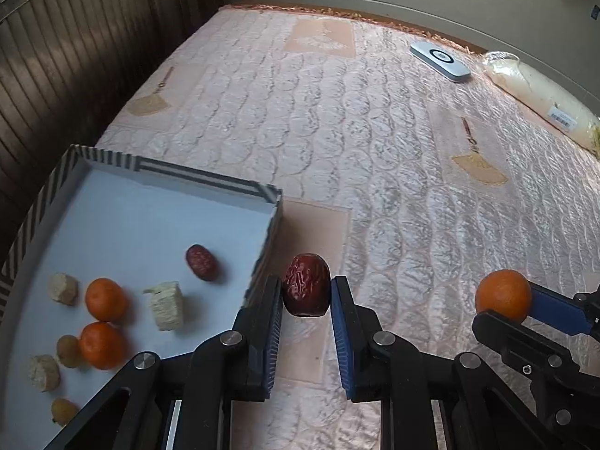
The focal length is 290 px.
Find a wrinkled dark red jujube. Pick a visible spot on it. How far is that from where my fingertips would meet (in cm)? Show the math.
Where the fingertips would meet: at (303, 292), depth ≈ 13.1 cm
Wrinkled dark red jujube: at (307, 292), depth ≈ 11.5 cm
Ahead = object depth - fingertip depth = 11.5 - 13.1 = -1.6 cm
Right of the fingertips ≈ 0.2 cm
Down from the fingertips ≈ -0.4 cm
Distance = sqrt(ahead^2 + right^2 + down^2) = sqrt((-1.6)^2 + 0.2^2 + (-0.4)^2) = 1.7 cm
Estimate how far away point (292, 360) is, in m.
0.170
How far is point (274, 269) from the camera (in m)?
0.201
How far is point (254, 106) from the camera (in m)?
0.287
